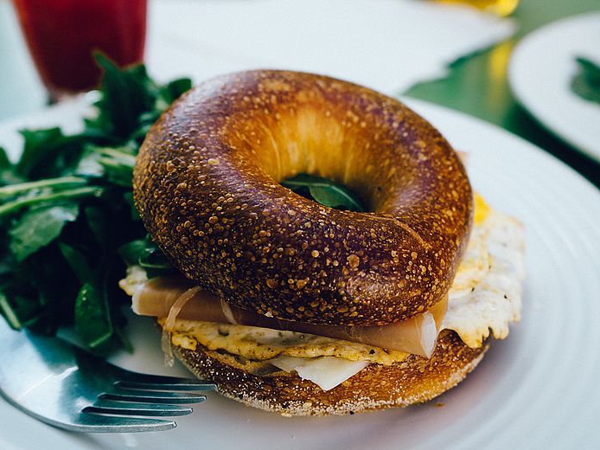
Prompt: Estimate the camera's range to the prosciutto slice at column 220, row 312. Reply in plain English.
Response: Approximately 0.318 metres.

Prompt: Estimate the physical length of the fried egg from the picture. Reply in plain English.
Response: Somewhere around 0.112 metres.

